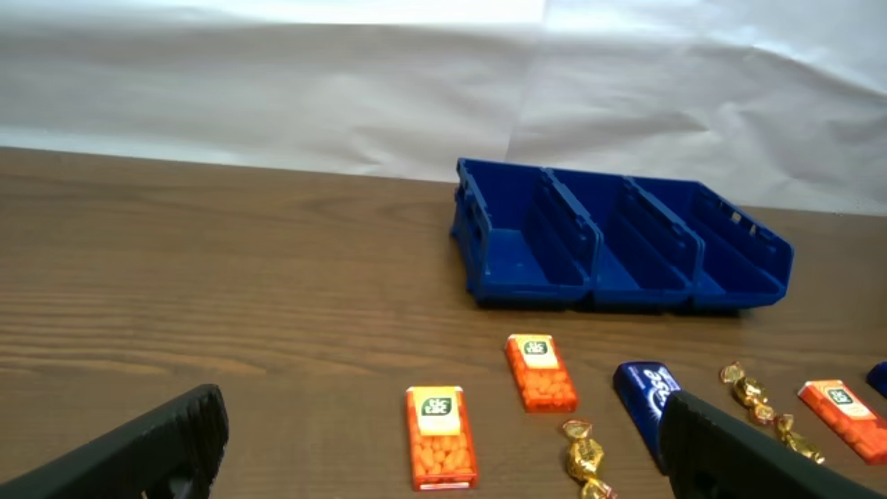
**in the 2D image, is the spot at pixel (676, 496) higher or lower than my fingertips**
The spot at pixel (676, 496) is lower in the 2D image.

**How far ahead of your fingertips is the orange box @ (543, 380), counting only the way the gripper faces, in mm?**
183 mm ahead.

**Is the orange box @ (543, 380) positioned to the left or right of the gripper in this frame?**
Right for the orange box @ (543, 380).

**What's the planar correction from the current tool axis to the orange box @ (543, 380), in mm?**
It's 68 mm to the right and 156 mm down.

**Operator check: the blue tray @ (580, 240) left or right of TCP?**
Pretty sure it's right.

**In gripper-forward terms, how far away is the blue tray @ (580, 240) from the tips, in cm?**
Estimated 29.5 cm.

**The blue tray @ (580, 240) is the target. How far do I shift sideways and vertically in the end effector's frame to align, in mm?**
In the tool frame, pointing the fingers straight at the blue tray @ (580, 240) calls for a shift of 110 mm to the right and 95 mm down.

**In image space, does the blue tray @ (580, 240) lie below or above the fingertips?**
The blue tray @ (580, 240) appears above the fingertips in the picture.

